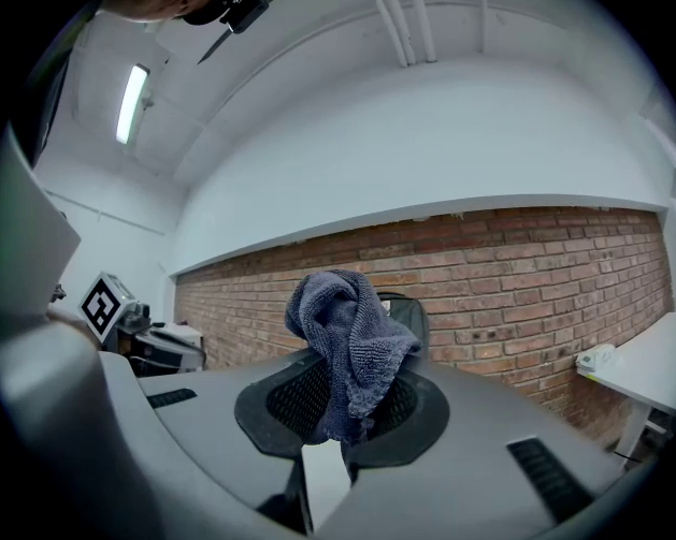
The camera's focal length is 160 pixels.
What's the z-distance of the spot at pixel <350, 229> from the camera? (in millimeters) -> 699 mm.
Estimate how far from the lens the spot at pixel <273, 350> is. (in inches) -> 32.9 in or so.
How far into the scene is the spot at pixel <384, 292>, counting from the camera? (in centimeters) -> 61.0 cm from the camera.
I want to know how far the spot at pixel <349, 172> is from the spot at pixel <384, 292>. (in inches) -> approx 20.6 in
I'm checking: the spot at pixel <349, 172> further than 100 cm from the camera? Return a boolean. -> False
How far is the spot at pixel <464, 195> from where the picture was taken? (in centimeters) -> It's 41.7 cm away.
